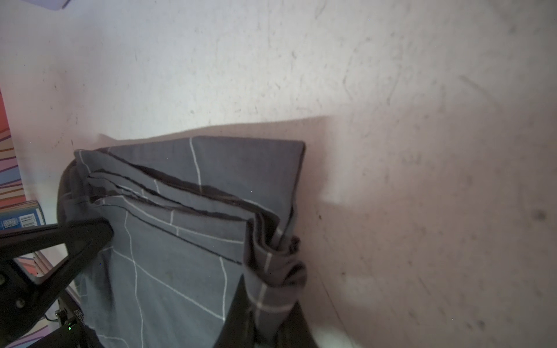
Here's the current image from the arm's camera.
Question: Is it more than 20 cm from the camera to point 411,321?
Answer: Nope.

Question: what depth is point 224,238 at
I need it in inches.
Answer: ~4.0 in.

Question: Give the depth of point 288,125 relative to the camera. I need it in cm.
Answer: ~8.3 cm.

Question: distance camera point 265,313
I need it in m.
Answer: ~0.064 m.

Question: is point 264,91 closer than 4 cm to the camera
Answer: Nope.

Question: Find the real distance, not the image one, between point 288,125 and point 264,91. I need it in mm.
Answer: ~18 mm.

